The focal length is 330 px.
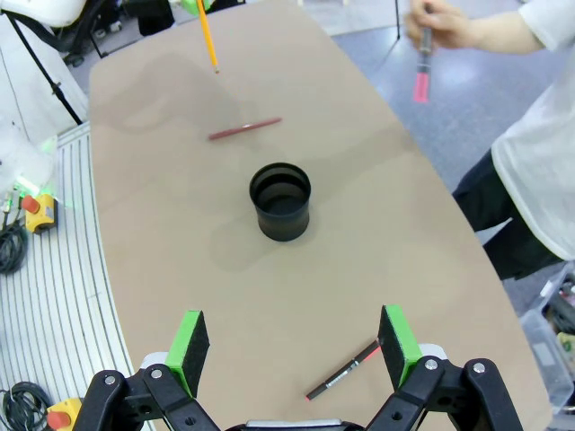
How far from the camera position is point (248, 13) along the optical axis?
761mm

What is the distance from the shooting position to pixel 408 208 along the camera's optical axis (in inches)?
20.52

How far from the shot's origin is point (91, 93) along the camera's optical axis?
2.198 ft

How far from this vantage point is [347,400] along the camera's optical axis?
412 mm

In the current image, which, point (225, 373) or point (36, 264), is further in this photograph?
point (36, 264)

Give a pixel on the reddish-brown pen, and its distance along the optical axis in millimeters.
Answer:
[243,128], 594 millimeters

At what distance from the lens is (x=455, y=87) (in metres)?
1.897

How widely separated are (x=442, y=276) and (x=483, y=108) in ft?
6.316

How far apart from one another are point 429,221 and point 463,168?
139.2 centimetres

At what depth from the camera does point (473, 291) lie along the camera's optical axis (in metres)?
0.461

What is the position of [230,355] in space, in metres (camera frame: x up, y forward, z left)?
(-0.192, 0.444, 0.083)

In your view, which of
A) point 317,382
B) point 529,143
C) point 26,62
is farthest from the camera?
point 26,62

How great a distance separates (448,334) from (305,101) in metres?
0.497

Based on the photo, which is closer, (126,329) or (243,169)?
(126,329)

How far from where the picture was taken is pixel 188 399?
85 mm

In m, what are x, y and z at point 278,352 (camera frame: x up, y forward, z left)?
(-0.185, 0.443, 0.012)

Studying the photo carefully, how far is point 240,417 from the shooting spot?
407 mm

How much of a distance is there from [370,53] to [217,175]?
1.975 meters

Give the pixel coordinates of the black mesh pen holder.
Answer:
(280, 200)
